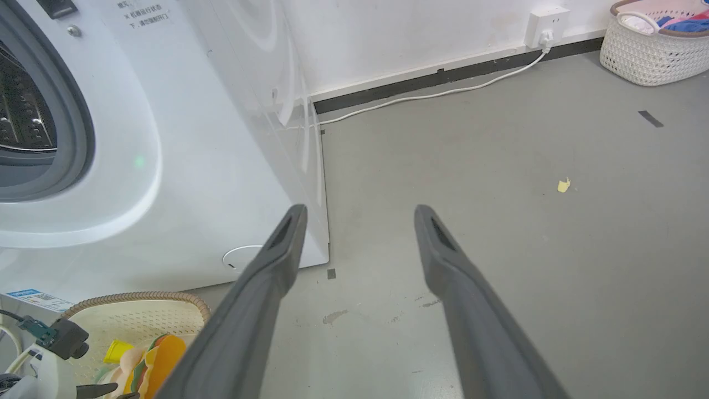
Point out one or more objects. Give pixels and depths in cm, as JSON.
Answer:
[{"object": "grey gasket", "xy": [83, 144], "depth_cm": 27.8}]

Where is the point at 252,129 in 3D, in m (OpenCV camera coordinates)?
(-0.101, -0.067, 0.272)

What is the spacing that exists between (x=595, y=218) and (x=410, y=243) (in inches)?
13.77

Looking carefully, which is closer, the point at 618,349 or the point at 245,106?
the point at 245,106

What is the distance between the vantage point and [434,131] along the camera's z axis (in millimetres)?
722

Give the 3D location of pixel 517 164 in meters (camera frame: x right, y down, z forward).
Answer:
(0.371, -0.071, 0.605)

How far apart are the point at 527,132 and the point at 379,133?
370 mm

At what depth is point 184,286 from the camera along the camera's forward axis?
0.511 m

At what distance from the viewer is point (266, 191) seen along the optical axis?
0.337 metres

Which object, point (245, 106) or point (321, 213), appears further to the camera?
point (321, 213)

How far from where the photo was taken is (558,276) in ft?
1.471

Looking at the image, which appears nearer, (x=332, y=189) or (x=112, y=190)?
(x=112, y=190)

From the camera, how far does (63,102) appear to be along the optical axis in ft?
0.791

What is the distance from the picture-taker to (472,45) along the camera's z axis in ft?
2.489

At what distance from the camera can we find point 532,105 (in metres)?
0.711

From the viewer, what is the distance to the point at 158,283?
49.0 centimetres

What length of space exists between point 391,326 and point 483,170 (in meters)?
0.396

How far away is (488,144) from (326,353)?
0.580m
